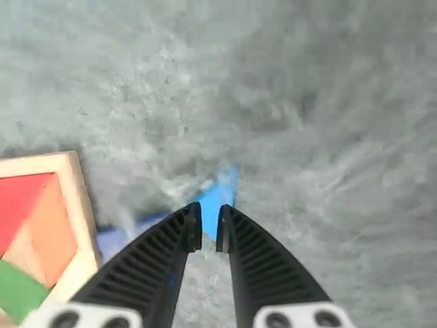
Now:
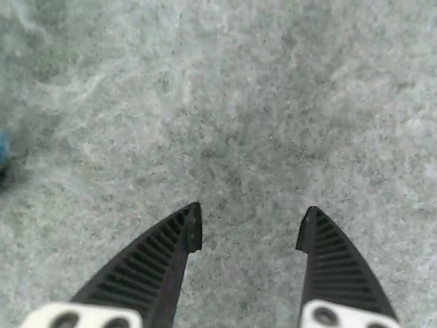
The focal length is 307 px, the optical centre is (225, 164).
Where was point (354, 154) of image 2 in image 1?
out of view
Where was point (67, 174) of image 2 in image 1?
[304, 230]
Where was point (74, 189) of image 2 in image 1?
[309, 241]
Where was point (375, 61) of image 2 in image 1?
out of view
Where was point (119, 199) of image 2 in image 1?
[344, 250]
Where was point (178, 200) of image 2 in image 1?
[393, 252]
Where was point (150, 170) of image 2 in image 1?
[371, 229]
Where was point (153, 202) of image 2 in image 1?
[372, 253]
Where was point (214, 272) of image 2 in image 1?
[417, 306]
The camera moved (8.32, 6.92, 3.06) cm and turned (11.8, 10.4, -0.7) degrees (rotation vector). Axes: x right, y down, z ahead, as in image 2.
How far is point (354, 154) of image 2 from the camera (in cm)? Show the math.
Same point in image 1: out of view, so can't triangulate
Depth by eye: about 14.7 cm
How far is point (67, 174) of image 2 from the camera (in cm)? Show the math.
Same point in image 1: (304, 230)
Lens distortion: small
Corrected for the turn = (304, 230) rotated by (-11.8, -10.4, 0.7) degrees = (249, 298)
Disparity in x = 249 - 67 = 182 px
Pixels from centre = 249 - 225 = 24 px
Depth = (focal length * move right - pixels from centre * move ahead) / disparity = (307 * 8.32 - 24 * 3.06) / 182 = (2554.24 - 73.44) / 182 = 2480.8 / 182 = 13.6 cm
